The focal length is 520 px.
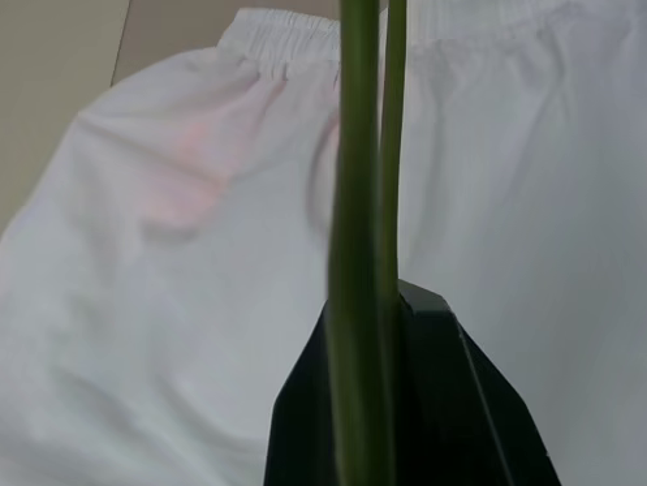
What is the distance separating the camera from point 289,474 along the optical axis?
60 mm

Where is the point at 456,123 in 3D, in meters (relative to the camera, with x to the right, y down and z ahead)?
(0.051, -0.046, 0.200)

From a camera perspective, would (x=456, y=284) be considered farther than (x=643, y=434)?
Yes

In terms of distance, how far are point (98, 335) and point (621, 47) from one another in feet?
0.81

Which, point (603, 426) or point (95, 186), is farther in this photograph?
point (95, 186)

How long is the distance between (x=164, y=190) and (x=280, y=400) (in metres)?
0.20

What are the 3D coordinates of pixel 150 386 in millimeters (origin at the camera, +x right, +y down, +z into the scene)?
(-72, 60, 211)

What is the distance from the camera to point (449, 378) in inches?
2.55

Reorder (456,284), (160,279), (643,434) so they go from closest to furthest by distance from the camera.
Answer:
1. (643,434)
2. (456,284)
3. (160,279)

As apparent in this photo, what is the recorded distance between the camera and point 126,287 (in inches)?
9.30

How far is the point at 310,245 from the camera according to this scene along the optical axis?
0.667 feet

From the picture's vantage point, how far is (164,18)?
0.33 metres

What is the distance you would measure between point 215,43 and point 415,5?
133 mm

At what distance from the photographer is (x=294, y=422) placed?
2.55 inches

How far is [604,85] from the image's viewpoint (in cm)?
18.7

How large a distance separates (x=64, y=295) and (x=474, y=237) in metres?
0.20

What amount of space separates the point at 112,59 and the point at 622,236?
0.31 metres

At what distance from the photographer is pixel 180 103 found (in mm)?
254

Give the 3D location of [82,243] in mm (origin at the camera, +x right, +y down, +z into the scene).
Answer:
(-120, 0, 255)

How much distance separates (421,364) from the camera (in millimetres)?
66

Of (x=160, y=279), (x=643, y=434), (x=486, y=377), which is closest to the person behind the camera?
(x=486, y=377)

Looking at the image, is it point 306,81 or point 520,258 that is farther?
point 306,81

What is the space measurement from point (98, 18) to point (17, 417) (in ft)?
0.86
